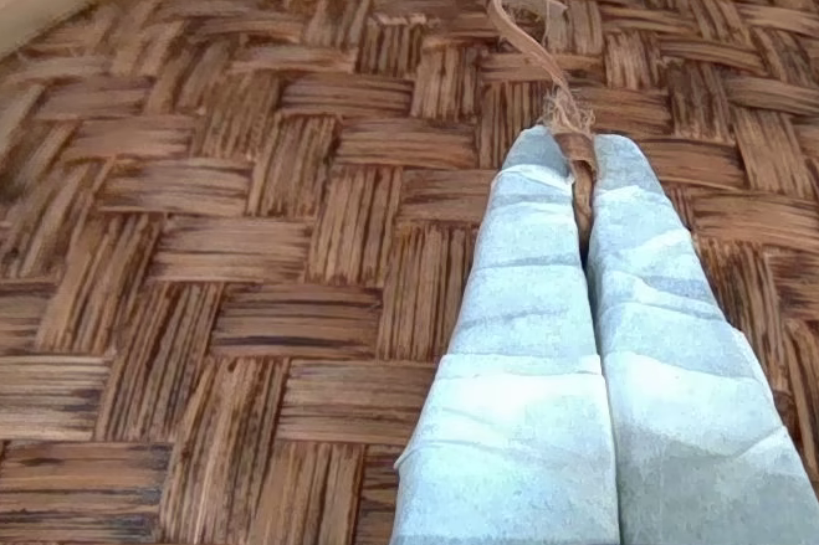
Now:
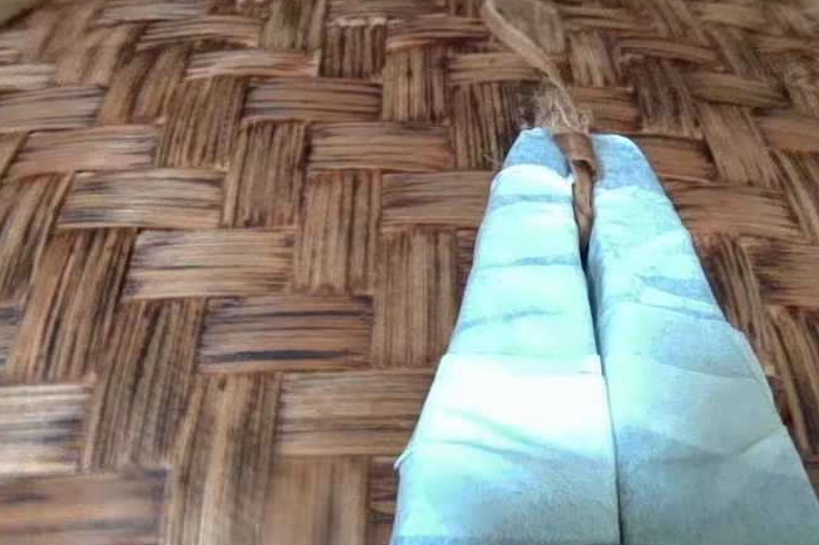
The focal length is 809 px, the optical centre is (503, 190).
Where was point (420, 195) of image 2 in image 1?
moved
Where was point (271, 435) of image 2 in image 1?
moved
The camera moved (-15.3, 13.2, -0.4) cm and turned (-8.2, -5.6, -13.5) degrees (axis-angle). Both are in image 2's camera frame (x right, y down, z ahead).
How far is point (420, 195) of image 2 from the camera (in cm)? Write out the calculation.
Match in image 1: it moved, so can't triangulate
Depth by eye ≈ 14.3 cm
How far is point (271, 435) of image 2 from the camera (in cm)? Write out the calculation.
Match in image 1: it moved, so can't triangulate
Depth by eye ≈ 11.2 cm
